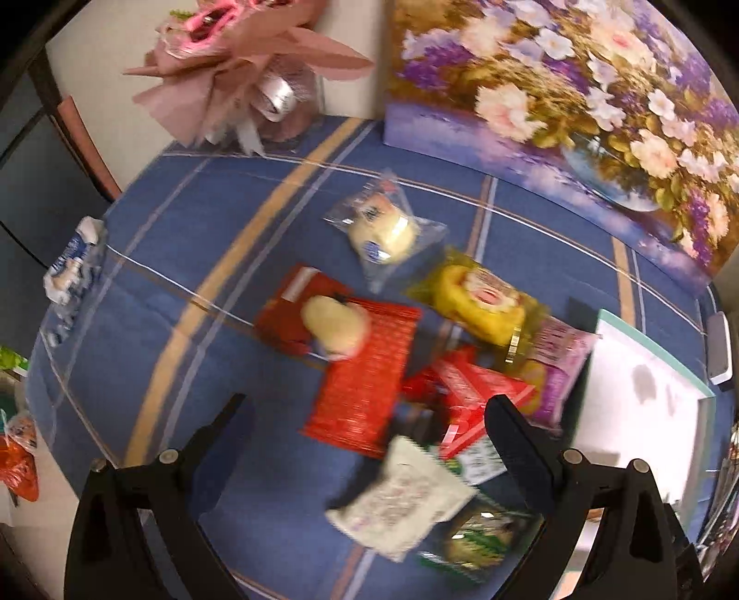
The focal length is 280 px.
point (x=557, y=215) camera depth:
11.4 in.
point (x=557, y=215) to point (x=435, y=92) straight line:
8.6 in.
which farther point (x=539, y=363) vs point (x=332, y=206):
Point (x=332, y=206).
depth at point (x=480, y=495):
6.7 in.
